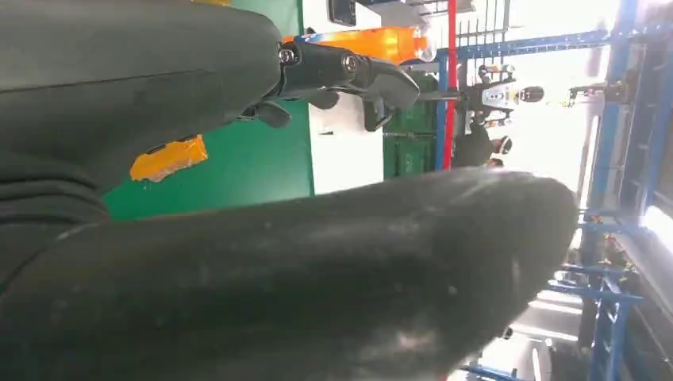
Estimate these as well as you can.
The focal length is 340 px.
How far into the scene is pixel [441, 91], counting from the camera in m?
2.22 meters
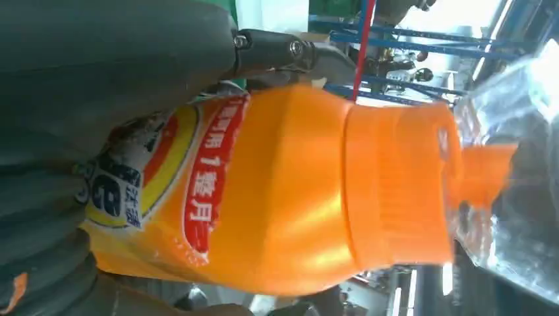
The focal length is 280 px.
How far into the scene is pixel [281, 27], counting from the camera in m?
0.94 meters
